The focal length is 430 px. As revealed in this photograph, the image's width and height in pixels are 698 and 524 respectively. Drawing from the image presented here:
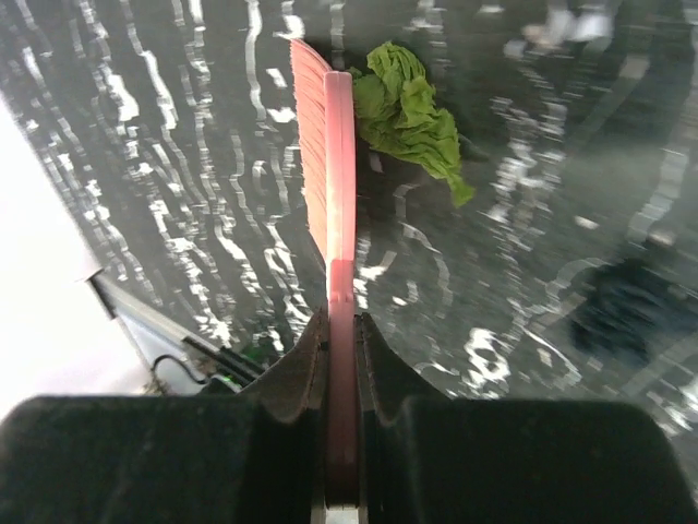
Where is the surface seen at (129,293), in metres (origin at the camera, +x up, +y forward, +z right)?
(-0.038, 0.604, -0.313)

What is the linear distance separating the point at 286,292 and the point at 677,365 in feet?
0.847

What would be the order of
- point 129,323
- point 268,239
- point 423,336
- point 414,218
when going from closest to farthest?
point 414,218, point 423,336, point 268,239, point 129,323

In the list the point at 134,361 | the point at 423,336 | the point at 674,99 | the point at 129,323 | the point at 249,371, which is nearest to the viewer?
the point at 674,99

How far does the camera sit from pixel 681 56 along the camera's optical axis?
0.427 ft

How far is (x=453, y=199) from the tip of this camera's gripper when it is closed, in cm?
8.9

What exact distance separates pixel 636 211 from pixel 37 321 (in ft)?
2.392

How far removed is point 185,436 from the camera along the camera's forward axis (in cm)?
3.1

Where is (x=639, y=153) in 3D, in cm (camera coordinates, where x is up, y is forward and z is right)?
(4.0, 15.1, 10.4)

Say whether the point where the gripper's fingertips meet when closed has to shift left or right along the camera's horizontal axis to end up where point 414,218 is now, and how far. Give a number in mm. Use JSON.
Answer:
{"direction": "right", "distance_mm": 36}

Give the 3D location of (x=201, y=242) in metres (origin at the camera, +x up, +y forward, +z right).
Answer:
(0.021, 0.385, -0.134)

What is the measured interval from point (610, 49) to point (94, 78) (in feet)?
1.133

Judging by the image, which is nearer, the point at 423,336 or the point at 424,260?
the point at 424,260

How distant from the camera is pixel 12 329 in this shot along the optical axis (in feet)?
1.932

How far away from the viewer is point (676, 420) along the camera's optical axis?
0.209 m

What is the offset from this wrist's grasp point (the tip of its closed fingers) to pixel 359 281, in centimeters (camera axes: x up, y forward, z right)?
(1.0, 13.9, 0.8)

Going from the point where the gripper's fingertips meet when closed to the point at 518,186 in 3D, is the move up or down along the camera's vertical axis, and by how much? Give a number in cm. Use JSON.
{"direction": "up", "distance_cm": 5.4}

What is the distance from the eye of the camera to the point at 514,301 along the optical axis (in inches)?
8.81

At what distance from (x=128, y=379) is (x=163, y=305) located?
344mm

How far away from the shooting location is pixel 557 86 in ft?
0.504

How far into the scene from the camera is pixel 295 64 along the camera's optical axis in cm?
20.9

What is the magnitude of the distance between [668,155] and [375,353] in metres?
0.128

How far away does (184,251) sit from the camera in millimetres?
416

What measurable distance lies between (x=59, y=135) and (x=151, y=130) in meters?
0.174

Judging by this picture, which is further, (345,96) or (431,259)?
(431,259)

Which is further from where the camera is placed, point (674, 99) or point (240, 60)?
point (240, 60)

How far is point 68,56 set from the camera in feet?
1.072
